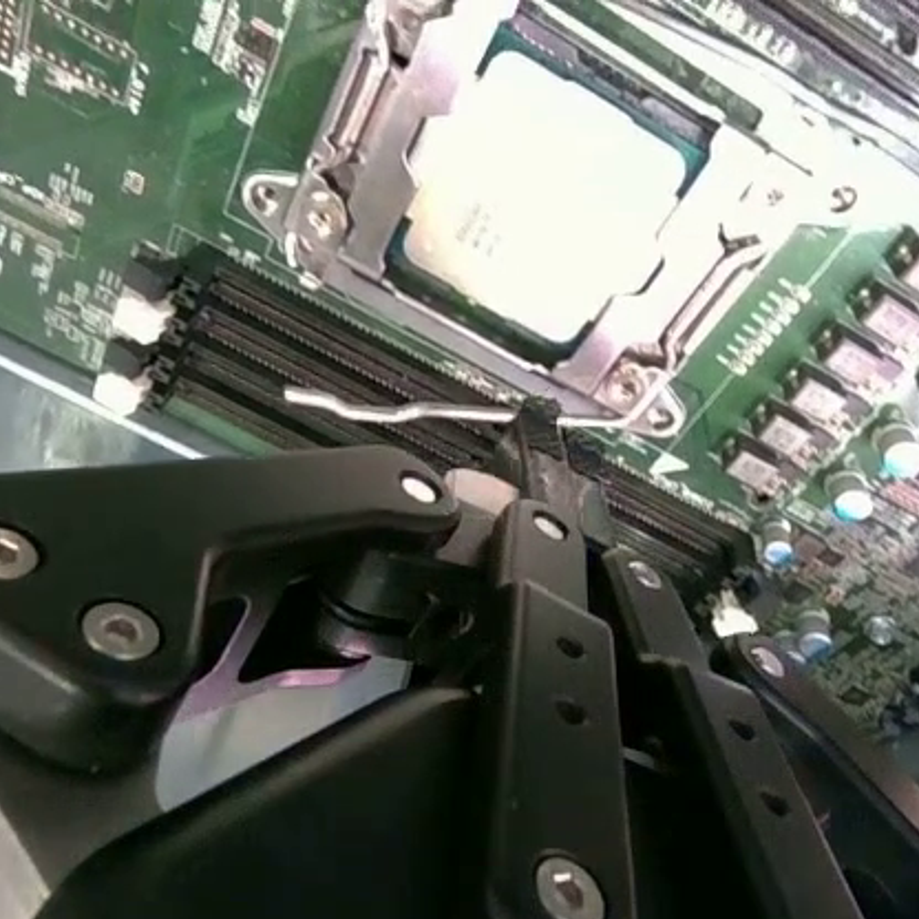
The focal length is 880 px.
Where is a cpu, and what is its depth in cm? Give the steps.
Pixel: (533, 186)
Opposite edges: (427, 134), (652, 270)
Size in the image = √((652 − 427)² + (270 − 134)²) = 263 px
Physical size ≈ 4.8 cm
Distance from the camera = focal length × physical size ÷ size in the image = 880 × 4.8 ÷ 263 = 16.1 cm
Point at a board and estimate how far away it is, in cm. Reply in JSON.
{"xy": [56, 133], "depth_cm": 17.2}
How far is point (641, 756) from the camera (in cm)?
9.3
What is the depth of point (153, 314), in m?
0.175
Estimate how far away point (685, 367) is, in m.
0.185
